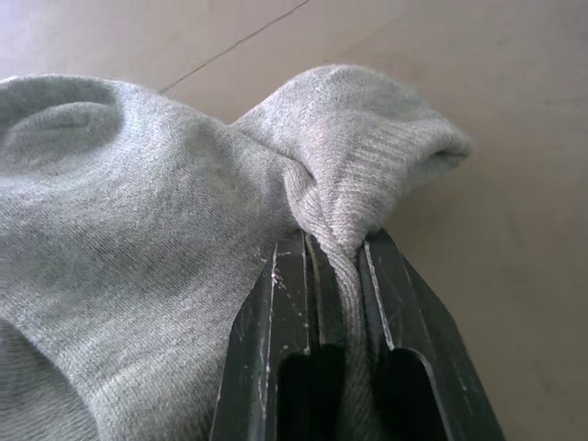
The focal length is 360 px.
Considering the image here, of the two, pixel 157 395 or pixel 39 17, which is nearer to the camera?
pixel 157 395

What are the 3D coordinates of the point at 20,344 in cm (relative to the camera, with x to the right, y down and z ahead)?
(-6.2, 2.8, 8.1)

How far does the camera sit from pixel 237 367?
5.7 cm

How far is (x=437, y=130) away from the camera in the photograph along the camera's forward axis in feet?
0.283

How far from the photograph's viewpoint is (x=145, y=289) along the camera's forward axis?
0.282 ft

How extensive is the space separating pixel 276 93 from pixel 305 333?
0.079 meters

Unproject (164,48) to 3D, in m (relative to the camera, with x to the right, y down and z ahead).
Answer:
(-0.051, -0.067, 0.142)

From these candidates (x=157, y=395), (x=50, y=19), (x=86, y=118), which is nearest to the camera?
(x=157, y=395)

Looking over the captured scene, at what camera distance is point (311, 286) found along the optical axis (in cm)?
7.0

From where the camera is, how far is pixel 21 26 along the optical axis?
15.8 centimetres

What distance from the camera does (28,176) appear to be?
101mm

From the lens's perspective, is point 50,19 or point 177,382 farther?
point 50,19

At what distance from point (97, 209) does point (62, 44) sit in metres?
0.101

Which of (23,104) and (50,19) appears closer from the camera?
(23,104)

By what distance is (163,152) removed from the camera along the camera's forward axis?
3.93 inches

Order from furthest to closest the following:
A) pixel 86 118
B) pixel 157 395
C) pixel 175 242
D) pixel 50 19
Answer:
pixel 50 19 → pixel 86 118 → pixel 175 242 → pixel 157 395

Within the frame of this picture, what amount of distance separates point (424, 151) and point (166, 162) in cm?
6.6

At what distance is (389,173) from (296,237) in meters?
0.025

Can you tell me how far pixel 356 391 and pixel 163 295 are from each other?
0.049 metres

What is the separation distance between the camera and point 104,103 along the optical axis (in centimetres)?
12.0

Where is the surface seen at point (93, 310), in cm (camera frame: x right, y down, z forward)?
(-4.6, 2.1, 8.3)

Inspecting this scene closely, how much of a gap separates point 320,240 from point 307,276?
0.011 meters

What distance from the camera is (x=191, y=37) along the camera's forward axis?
0.477 feet
